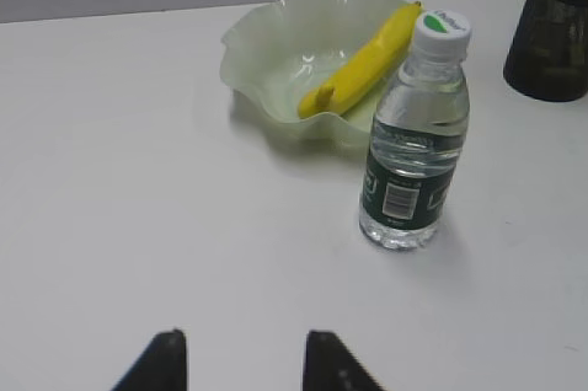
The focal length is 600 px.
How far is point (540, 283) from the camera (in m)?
0.420
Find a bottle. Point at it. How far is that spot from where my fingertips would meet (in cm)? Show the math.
Where the fingertips would meet: at (241, 370), depth ≈ 12.0 cm
Bottle: at (420, 124), depth ≈ 36.5 cm
Ahead = object depth − fingertip depth = 36.5 − 12.0 = 24.5 cm
Right of the fingertips ≈ 11.2 cm
Down from the fingertips ≈ -8.4 cm
Distance = √(ahead² + right² + down²) = √(24.5² + 11.2² + (-8.4)²) = 28.2 cm
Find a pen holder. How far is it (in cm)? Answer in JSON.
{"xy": [565, 32], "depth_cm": 51.3}
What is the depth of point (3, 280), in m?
0.443
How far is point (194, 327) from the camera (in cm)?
40.8
